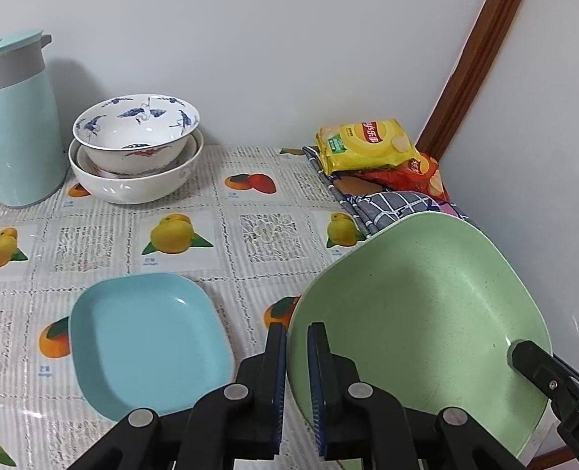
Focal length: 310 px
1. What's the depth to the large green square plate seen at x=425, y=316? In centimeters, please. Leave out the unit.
15.3
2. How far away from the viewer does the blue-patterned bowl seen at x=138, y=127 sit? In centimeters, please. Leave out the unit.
42.6
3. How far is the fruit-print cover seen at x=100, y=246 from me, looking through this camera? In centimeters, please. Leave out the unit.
31.8
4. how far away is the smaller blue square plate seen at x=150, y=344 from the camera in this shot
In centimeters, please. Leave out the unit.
25.3
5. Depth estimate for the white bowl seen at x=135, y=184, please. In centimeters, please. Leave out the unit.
32.3
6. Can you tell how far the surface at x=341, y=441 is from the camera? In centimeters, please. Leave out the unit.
6.1
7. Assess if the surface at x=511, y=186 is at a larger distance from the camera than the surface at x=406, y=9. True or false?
True
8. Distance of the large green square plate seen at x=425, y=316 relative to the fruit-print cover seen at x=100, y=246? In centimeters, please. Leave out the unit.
34.4
